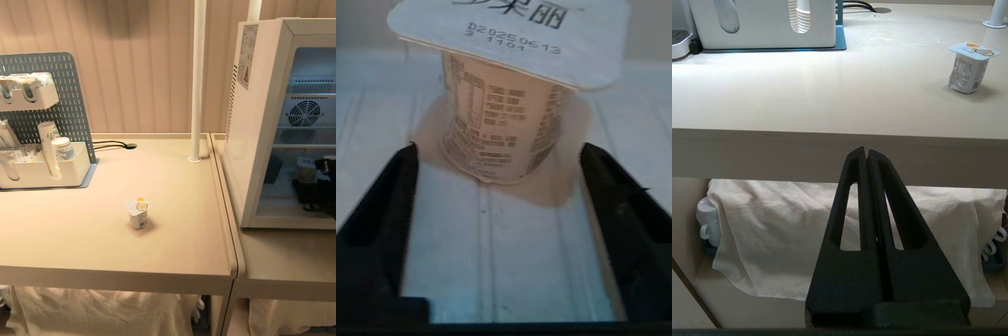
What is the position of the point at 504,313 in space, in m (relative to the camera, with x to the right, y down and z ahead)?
(0.000, 0.051, 0.107)

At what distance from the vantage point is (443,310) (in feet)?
0.35

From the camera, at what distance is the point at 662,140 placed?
0.16 m

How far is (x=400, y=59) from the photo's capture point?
0.18 metres

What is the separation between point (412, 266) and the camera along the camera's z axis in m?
0.11

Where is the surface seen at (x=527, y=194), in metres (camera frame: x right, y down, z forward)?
(0.010, 0.011, 0.134)

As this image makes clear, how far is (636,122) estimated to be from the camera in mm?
167

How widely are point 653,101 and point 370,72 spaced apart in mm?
161

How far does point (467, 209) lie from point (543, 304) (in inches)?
1.82

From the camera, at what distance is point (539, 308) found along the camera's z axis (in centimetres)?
10.9

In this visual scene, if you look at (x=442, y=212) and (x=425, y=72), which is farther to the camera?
(x=425, y=72)

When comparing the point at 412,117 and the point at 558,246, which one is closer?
the point at 558,246

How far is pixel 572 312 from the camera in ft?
0.36

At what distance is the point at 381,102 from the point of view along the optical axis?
15.8 cm

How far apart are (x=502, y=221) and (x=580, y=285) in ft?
0.12

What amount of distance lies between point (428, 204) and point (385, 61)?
10.0 cm

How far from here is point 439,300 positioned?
0.11 metres

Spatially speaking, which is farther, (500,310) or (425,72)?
(425,72)

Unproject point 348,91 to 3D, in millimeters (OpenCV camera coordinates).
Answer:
(-85, -42, 159)

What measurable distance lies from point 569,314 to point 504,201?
49 mm

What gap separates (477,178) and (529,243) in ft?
0.12
